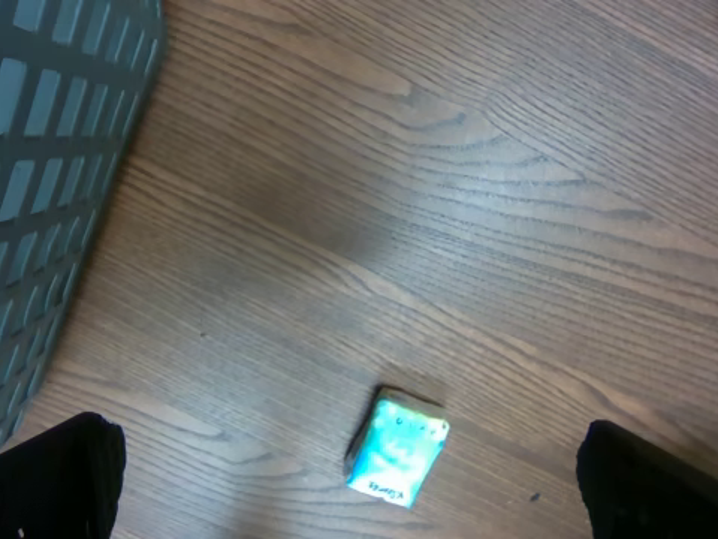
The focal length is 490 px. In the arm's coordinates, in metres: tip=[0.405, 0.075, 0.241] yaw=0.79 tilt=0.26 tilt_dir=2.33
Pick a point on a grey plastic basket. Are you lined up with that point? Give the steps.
Grey plastic basket: at (9, 81)
Spot straight below the gripper: (343, 249)
Offset right in the picture ≈ -0.111 m
Offset up in the picture ≈ 0.082 m
Picture right, in the arm's axes = (cos(yaw), sin(yaw)) = (cos(0.79), sin(0.79)) = (0.704, 0.710)
Picture up, in the arm's axes = (-sin(yaw), cos(yaw)) = (-0.710, 0.704)
Move = offset right × picture right + offset up × picture up = -0.111 × (0.704, 0.710) + 0.082 × (-0.710, 0.704) = (-0.136, -0.021) m
New position = tip + move = (0.405, 0.075) + (-0.136, -0.021) = (0.269, 0.054) m
Length of the move = √((-0.136)² + (-0.021)²) = 0.138 m
Lined up (within 0.02 m)? 0.138 ≥ 0.02, so no
